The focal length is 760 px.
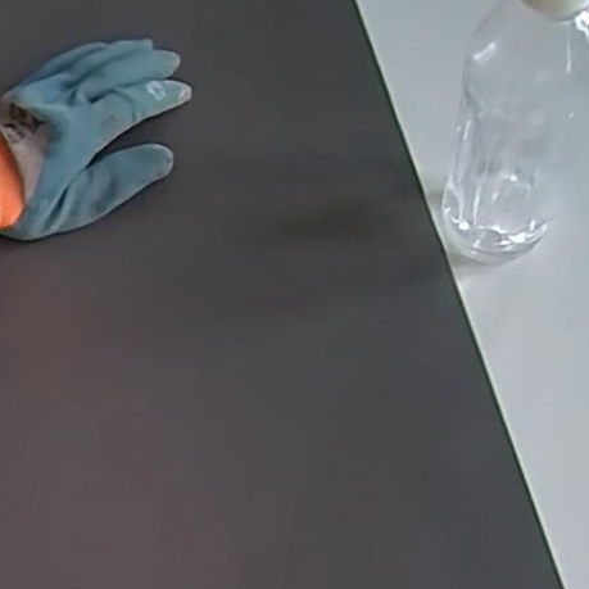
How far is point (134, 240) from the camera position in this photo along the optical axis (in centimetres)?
48.1

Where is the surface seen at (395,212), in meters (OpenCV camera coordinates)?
(0.063, -0.051, 0.472)

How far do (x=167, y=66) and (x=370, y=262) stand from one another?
8.02 inches

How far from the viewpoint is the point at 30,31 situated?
1.22 m

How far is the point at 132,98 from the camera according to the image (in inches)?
19.11

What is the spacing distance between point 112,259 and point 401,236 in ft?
0.59

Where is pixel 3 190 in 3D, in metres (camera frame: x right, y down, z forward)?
(-0.173, -0.062, 0.458)

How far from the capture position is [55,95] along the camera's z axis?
0.49 m

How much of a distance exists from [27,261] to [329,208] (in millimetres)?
193

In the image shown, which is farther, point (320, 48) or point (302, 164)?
point (320, 48)

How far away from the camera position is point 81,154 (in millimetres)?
468

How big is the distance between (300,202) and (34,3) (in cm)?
90.0

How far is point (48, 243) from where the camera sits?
0.48m

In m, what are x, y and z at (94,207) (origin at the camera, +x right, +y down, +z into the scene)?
(-0.124, -0.054, 0.474)

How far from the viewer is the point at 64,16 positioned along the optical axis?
118.4 centimetres

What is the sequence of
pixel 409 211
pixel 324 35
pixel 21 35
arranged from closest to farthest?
pixel 409 211, pixel 324 35, pixel 21 35

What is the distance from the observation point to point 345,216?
47.1 cm

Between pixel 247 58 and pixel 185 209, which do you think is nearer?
pixel 185 209

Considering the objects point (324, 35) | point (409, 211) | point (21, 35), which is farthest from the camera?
point (21, 35)

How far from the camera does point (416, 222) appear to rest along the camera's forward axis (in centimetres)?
46.3

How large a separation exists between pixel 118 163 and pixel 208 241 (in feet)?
0.25

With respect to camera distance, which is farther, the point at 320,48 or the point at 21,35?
the point at 21,35

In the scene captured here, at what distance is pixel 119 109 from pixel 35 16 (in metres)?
0.83
